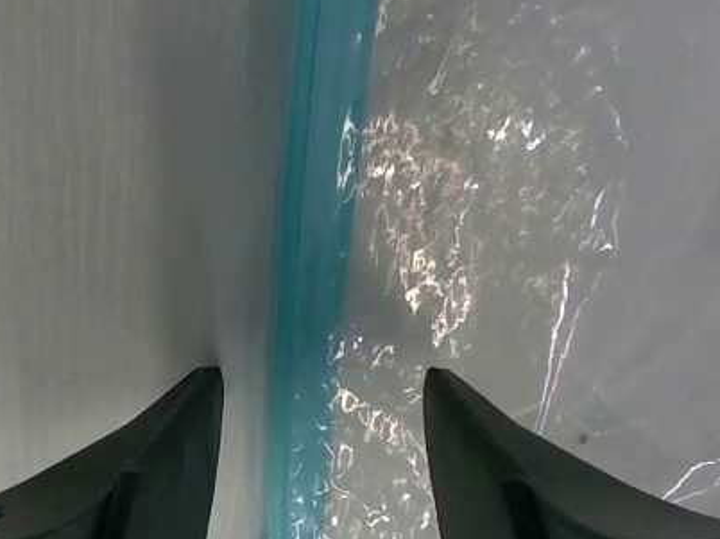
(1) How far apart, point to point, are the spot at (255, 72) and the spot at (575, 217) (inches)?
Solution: 3.0 inches
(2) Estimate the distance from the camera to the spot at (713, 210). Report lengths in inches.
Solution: 6.4 inches
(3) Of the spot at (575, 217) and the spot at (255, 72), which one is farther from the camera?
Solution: the spot at (575, 217)
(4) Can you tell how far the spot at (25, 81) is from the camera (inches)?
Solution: 4.4 inches
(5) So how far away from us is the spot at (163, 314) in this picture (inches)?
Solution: 5.4 inches
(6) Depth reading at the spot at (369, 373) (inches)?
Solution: 6.2 inches
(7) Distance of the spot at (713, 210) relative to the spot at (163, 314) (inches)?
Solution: 4.9 inches
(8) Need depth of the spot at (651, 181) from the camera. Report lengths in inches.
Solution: 6.1 inches
